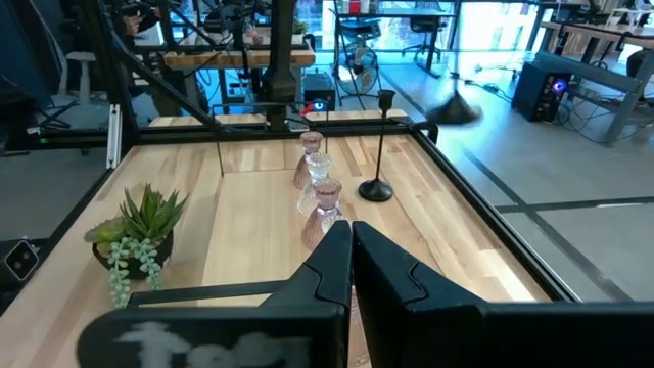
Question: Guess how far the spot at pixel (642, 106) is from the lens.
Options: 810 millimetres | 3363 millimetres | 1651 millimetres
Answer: 3363 millimetres

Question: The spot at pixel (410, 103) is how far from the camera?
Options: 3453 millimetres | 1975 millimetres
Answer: 3453 millimetres

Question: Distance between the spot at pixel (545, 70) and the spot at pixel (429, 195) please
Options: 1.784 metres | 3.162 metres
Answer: 3.162 metres

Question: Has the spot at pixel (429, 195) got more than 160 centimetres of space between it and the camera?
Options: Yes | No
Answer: No

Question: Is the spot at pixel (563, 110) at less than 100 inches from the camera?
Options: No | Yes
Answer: No

